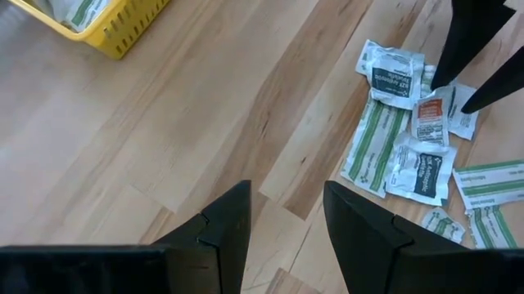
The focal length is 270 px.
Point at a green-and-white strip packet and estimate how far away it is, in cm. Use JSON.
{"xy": [490, 183], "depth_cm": 22.7}
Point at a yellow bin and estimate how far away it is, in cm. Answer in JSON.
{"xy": [111, 33], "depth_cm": 18.8}
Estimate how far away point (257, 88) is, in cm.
22.6
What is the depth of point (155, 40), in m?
0.23
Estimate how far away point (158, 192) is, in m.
0.20
